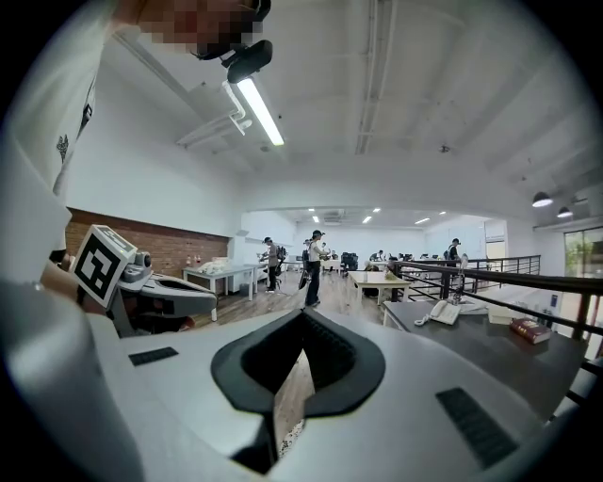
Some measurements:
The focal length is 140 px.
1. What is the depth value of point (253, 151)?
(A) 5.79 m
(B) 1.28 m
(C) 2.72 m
C
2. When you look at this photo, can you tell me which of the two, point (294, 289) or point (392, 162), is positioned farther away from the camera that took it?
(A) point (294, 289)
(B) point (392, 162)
A
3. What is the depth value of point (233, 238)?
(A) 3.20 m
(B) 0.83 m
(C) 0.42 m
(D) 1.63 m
A
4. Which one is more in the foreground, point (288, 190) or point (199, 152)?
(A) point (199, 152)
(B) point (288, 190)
A
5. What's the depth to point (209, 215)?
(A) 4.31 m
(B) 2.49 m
B
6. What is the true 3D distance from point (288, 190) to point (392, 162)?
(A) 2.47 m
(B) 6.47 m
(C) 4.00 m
A
